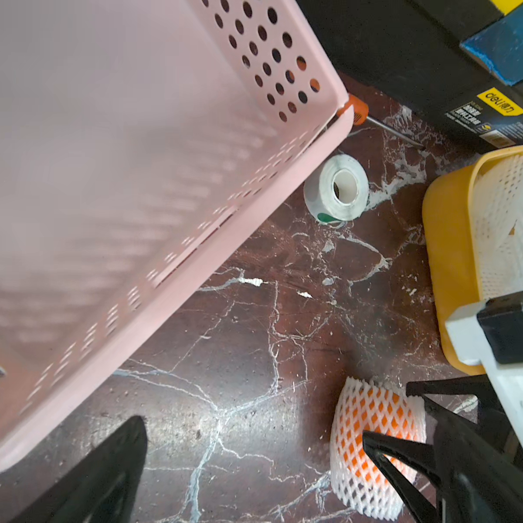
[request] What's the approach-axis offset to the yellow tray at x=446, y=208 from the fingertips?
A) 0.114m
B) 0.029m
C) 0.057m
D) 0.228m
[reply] D
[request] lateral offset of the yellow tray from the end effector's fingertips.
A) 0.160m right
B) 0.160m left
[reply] A
